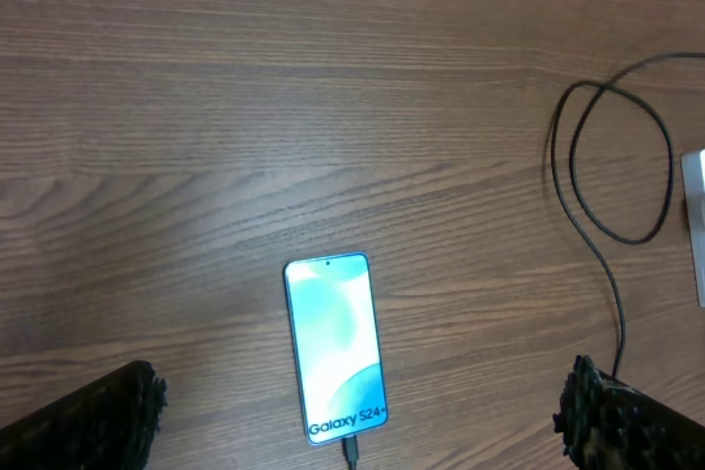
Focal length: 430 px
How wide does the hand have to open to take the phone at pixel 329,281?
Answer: ~7.4 centimeters
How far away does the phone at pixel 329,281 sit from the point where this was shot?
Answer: ~36.9 centimeters
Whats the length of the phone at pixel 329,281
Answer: ~15.6 centimeters
